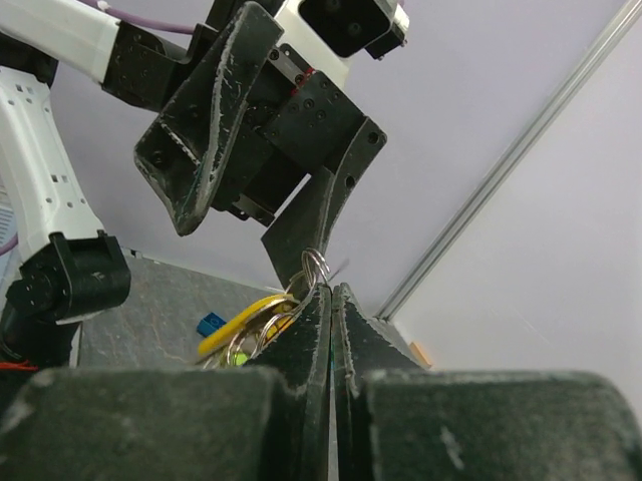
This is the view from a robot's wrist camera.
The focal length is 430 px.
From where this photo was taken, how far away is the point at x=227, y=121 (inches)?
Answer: 7.7 in.
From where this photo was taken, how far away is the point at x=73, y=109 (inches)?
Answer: 25.0 in.
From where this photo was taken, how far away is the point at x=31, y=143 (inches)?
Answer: 16.6 in.
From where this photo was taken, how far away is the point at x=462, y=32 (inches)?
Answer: 30.5 in.
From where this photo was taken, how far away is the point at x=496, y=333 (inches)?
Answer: 34.9 in.
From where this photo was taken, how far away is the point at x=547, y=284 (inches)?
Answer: 32.9 in.
